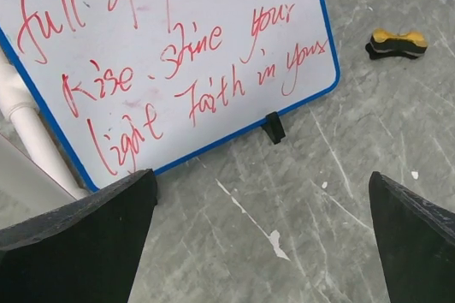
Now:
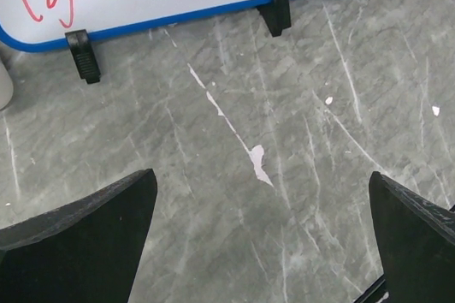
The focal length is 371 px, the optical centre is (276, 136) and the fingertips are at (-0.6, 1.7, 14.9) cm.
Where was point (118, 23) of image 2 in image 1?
[164, 163]
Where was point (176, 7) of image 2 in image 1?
[201, 143]
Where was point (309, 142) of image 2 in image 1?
[313, 221]
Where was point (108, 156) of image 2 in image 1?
[169, 257]
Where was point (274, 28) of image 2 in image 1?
[274, 138]
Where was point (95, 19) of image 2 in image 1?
[149, 164]
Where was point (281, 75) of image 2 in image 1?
[285, 173]
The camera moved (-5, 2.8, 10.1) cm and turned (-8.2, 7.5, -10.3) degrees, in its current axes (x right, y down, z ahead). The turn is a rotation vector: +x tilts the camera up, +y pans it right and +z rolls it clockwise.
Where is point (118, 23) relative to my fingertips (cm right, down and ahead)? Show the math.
In image 1: (164, 163)
Lens distortion: small
Without the rotation = (164, 163) rotated by (8.2, -7.5, 10.3) degrees = (110, 84)
Disparity in y = 84 - 23 = 61 px
Pixels from centre = 84 - 136 = -52 px
Depth = (focal length * move down - pixels from centre * move ahead) / disparity = (371 * 2.8 - (-52) * 10.1) / 61 = (1038.8 - (-525.2)) / 61 = 1564 / 61 = 25.6 cm
Right of the camera = (x - centre x) * depth / focal length = (118 - 276) * 25.6 / 371 = -10.9 cm
Down from the camera = (y - centre y) * depth / focal length = (23 - 136) * 25.6 / 371 = -7.8 cm
From the fingertips = (right, down, depth) - fingertips = (-10.9, -7.8, 25.6) - (-0.6, 1.7, 14.9) = (-10.3, -9.5, 10.7) cm
Would the fingertips close on that exact spot? no
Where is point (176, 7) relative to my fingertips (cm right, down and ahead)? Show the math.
In image 1: (201, 143)
Lens distortion: small
Without the rotation = (201, 143) rotated by (8.2, -7.5, 10.3) degrees = (153, 70)
Disparity in y = 70 - 7 = 63 px
Pixels from centre = 70 - 136 = -66 px
Depth = (focal length * move down - pixels from centre * move ahead) / disparity = (371 * 2.8 - (-66) * 10.1) / 63 = (1038.8 - (-666.6)) / 63 = 1705.4 / 63 = 27.1 cm
Right of the camera = (x - centre x) * depth / focal length = (176 - 276) * 27.1 / 371 = -7.3 cm
Down from the camera = (y - centre y) * depth / focal length = (7 - 136) * 27.1 / 371 = -9.4 cm
From the fingertips = (right, down, depth) - fingertips = (-7.3, -9.4, 27.1) - (-0.6, 1.7, 14.9) = (-6.7, -11.1, 12.2) cm
Would the fingertips close on that exact spot? no
